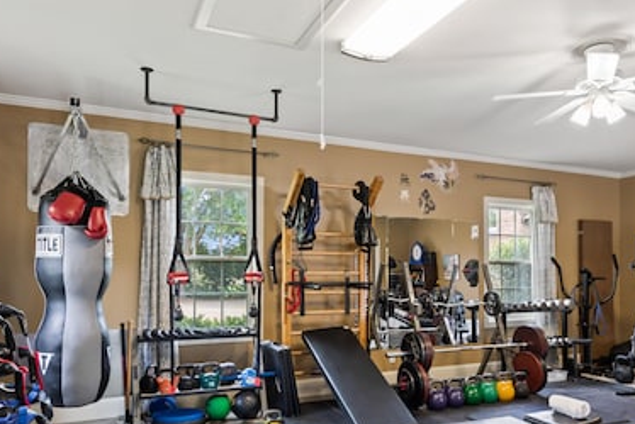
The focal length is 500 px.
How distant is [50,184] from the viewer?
4732 mm

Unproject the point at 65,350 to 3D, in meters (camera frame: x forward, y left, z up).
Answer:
(3.72, 1.83, -1.02)

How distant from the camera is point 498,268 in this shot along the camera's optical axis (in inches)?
260

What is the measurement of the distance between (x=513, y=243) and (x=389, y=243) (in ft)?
6.68

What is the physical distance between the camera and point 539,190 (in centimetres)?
677

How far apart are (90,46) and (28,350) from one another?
209 centimetres

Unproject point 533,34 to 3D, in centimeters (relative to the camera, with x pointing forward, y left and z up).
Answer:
(317, -136, 110)

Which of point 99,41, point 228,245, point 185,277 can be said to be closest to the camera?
point 99,41

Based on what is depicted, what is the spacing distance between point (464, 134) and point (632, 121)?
5.46ft

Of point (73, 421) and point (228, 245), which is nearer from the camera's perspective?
point (73, 421)

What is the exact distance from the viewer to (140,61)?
3908 mm

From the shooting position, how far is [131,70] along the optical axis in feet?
13.4

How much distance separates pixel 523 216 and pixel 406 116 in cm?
287

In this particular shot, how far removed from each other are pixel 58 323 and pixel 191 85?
6.98 feet

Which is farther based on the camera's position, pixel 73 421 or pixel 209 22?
pixel 73 421

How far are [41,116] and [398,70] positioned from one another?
10.6ft

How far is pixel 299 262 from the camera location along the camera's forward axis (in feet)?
17.9

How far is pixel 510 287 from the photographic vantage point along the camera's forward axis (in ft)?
21.8

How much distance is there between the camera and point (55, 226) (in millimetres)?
3836

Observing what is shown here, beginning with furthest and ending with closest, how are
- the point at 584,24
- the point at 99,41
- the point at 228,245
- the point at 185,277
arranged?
1. the point at 228,245
2. the point at 185,277
3. the point at 99,41
4. the point at 584,24

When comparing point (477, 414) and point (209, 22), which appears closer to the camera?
point (209, 22)

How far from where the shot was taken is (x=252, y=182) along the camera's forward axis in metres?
5.14

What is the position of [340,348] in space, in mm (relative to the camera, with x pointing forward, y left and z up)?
(4725, -230, -1332)
